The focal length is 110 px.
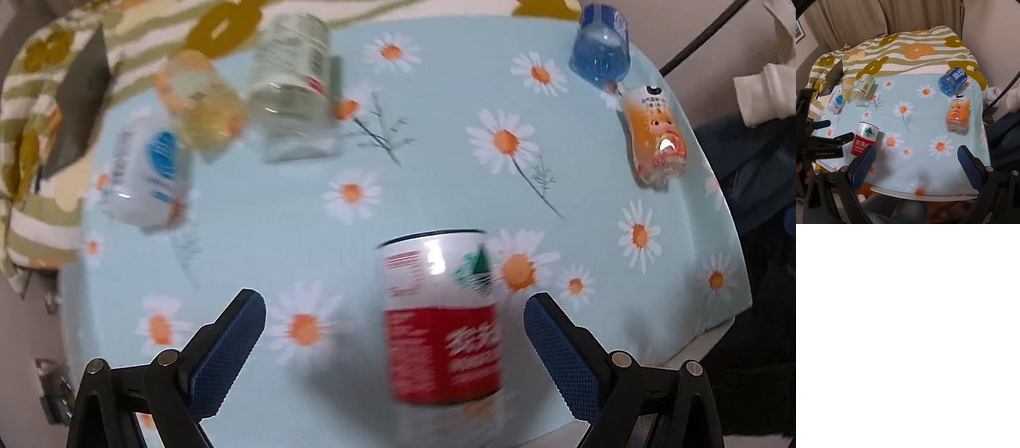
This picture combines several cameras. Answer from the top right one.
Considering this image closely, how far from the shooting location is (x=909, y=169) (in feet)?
0.781

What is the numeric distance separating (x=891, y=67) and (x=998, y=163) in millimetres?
777

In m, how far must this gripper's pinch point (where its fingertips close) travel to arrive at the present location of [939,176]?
0.157

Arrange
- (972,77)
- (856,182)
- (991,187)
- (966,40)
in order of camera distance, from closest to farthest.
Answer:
(991,187), (856,182), (972,77), (966,40)

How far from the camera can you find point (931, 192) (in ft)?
0.643

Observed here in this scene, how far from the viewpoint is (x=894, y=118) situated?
317 millimetres

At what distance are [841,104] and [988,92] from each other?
0.867 meters

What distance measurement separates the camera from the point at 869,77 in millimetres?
360

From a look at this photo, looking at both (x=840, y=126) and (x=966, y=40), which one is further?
(x=966, y=40)

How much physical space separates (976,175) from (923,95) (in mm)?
295

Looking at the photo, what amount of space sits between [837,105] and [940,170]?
424 millimetres

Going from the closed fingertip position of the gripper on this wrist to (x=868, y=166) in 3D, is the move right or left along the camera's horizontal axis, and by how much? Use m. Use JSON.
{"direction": "left", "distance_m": 0.052}

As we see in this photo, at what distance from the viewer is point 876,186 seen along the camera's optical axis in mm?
227

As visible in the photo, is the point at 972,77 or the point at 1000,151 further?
the point at 972,77

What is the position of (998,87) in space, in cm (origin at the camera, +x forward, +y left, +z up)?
(53.4, -63.9, 19.2)

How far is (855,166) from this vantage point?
0.247 feet

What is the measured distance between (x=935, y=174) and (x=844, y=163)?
11.12 inches

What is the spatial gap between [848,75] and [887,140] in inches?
33.45

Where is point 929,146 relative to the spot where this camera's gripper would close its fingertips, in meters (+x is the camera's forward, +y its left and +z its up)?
(0.131, -0.044, -0.045)

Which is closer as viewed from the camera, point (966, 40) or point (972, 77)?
point (972, 77)

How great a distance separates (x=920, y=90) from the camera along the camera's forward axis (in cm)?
35.0

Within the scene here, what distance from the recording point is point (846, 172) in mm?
67

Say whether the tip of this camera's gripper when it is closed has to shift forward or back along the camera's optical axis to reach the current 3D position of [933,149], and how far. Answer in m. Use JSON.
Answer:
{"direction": "forward", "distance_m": 0.124}

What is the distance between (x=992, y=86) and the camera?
607 mm

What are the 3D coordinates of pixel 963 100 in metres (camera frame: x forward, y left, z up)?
(0.238, -0.138, 0.030)

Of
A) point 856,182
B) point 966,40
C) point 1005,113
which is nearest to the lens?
point 856,182

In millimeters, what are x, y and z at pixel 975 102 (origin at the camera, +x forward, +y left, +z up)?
(273, -202, 32)
